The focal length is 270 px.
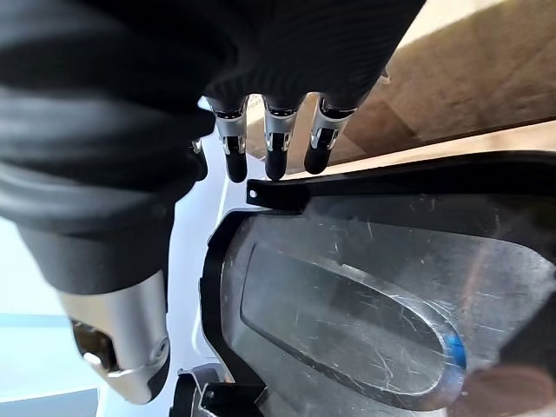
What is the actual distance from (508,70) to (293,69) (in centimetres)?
11.0

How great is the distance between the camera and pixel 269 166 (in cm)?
16.2

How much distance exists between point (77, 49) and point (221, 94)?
0.154ft

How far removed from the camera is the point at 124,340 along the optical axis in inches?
2.64

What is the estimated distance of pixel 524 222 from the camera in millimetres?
108

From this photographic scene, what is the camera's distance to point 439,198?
0.135 meters

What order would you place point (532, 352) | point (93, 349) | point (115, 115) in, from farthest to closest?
point (532, 352) > point (93, 349) > point (115, 115)

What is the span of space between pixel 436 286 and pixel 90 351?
0.450ft

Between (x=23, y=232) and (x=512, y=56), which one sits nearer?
(x=23, y=232)

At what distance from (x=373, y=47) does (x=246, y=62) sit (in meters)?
0.030

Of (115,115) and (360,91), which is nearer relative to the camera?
(115,115)

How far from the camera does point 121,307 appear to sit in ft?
0.202

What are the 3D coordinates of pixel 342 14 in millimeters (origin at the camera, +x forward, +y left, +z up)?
(54, -15, 40)

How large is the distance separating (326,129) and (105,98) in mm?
99

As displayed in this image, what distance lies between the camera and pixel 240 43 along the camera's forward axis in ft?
0.175

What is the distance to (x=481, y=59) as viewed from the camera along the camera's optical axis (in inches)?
4.52

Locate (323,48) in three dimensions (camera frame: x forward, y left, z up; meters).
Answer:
(0.063, -0.013, 0.039)

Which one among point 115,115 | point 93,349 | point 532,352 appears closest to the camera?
point 115,115

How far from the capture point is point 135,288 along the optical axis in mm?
61

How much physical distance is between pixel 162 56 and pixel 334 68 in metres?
0.045

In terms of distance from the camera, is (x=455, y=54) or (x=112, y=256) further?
(x=455, y=54)

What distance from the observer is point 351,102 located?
0.302 feet

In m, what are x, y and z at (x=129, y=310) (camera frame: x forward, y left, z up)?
(0.063, 0.031, -0.020)
